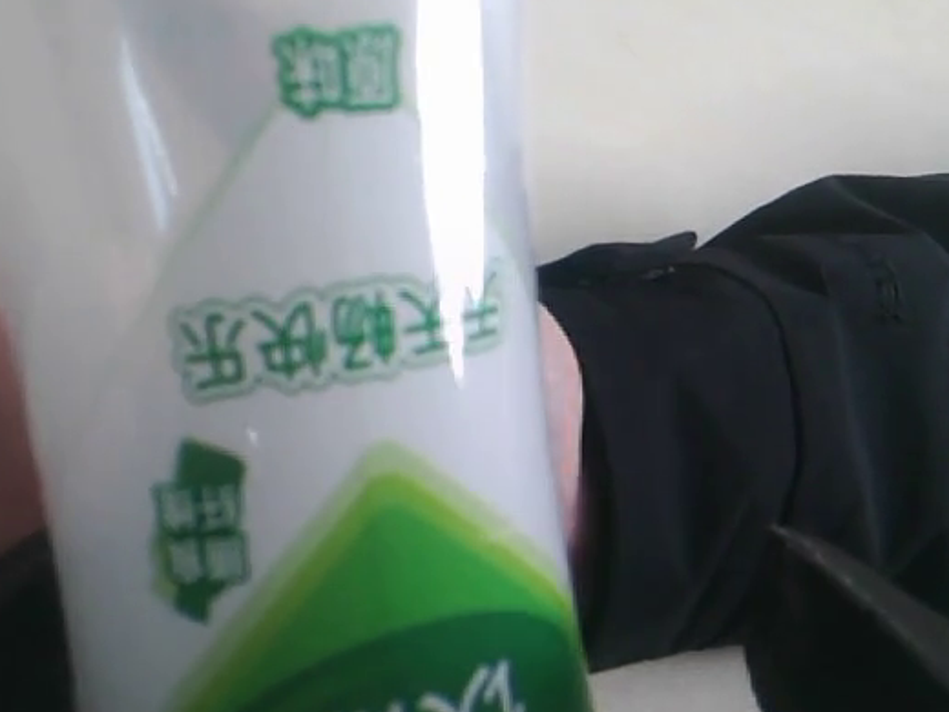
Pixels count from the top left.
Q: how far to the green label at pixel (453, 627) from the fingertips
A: 4 cm
